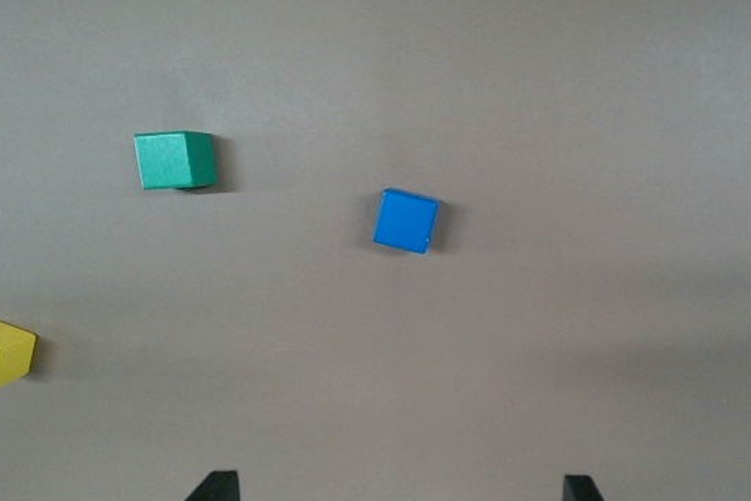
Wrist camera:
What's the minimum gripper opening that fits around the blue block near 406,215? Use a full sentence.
The physical width of the blue block near 406,215 comes out to 0.050 meters.
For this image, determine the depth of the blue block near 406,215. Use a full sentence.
The depth at the blue block near 406,215 is 0.497 meters.
